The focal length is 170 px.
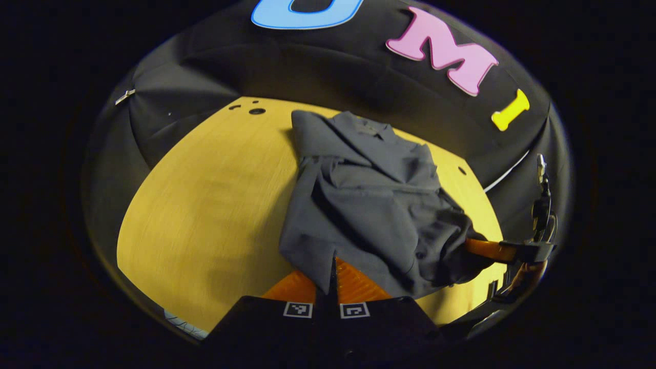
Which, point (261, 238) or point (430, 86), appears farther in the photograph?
point (430, 86)

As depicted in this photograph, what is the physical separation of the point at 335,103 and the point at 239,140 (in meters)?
0.355

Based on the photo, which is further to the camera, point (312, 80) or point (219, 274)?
point (312, 80)

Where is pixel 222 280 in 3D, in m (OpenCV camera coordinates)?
(-0.134, 0.132, 0.145)

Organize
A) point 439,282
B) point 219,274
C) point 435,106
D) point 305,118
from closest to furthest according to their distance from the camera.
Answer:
1. point 219,274
2. point 439,282
3. point 305,118
4. point 435,106

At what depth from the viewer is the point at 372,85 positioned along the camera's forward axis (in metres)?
0.392

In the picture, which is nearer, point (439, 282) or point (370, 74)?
point (439, 282)

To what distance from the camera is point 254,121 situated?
1.284ft

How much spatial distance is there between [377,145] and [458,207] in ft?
0.850

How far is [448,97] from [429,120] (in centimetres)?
13.8

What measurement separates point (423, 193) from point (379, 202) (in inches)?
5.69

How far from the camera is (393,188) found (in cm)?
29.9

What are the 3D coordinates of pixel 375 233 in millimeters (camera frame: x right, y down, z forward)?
(66, 71, 212)

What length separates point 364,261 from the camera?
195mm

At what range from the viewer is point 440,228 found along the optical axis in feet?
0.783

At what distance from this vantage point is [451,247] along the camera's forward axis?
205 mm

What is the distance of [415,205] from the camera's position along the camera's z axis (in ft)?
0.948

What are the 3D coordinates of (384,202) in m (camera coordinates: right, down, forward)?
(0.090, 0.025, 0.247)

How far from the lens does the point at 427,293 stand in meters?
0.163

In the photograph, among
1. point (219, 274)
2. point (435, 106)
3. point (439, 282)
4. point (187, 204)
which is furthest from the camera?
point (435, 106)

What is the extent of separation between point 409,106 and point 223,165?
1.840ft

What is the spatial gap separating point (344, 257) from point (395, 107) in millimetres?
526

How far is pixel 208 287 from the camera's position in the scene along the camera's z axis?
0.129 meters
